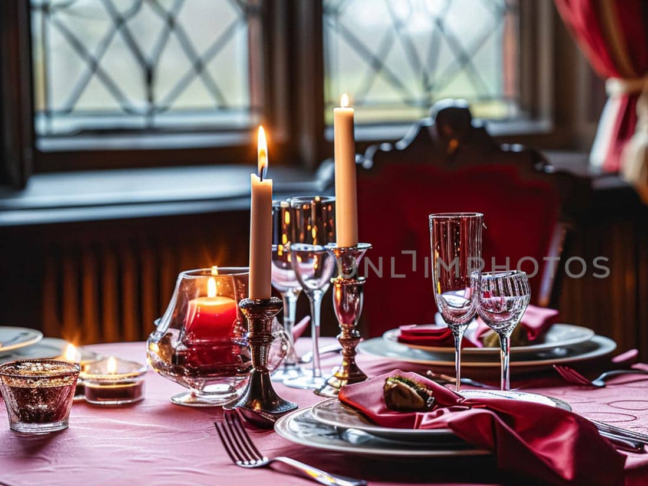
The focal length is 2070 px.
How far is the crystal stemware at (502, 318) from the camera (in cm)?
222.9
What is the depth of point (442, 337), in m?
2.546
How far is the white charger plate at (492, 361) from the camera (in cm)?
250.8
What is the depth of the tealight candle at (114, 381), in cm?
236.1
